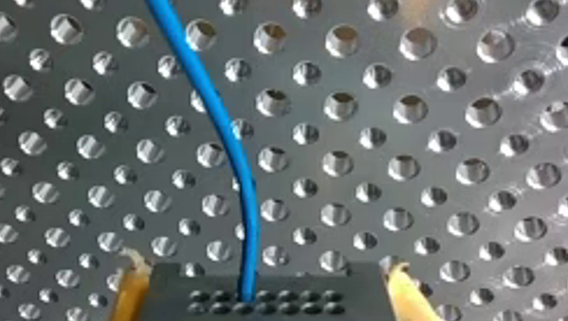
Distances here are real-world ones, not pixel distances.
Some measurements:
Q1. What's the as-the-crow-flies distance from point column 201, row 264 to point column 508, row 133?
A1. 11.3 centimetres

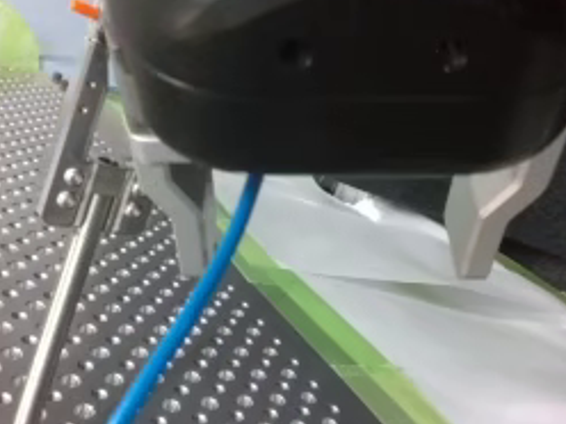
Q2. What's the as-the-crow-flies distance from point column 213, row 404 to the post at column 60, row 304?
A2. 13.7 centimetres

